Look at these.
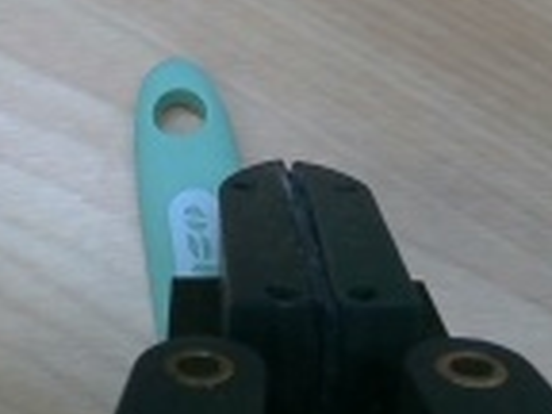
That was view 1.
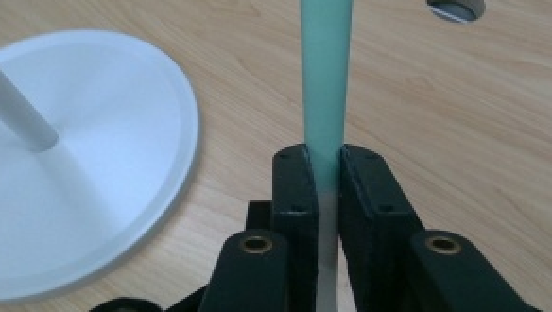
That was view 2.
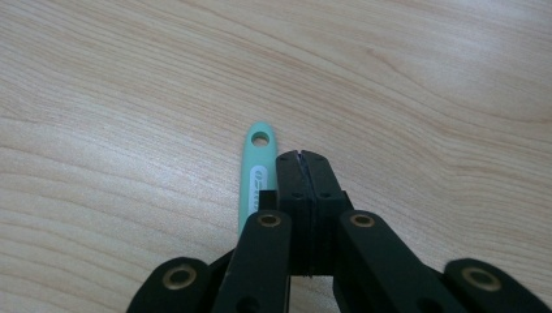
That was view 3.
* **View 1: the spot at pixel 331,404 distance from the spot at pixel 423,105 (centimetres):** 6.4
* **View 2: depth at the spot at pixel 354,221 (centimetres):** 8.7
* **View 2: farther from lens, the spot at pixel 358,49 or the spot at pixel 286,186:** spot at pixel 358,49
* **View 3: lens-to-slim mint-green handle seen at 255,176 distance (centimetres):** 9.8
